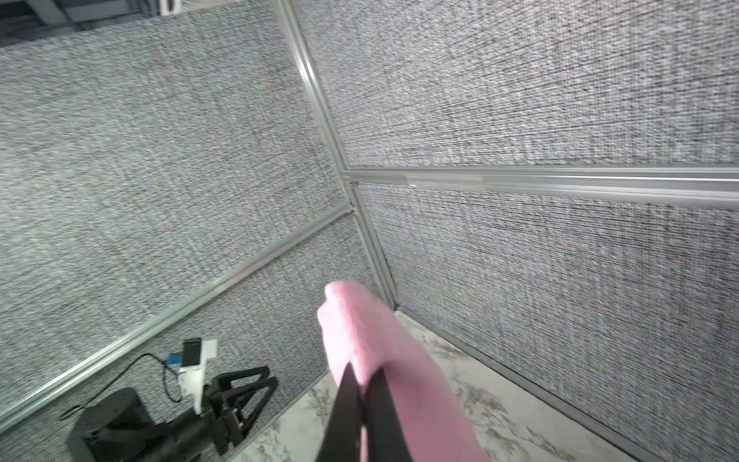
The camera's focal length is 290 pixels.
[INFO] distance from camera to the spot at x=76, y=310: 0.60 meters
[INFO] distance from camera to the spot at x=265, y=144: 0.74 meters
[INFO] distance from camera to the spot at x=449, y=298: 0.75 meters
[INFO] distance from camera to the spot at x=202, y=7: 0.62 meters
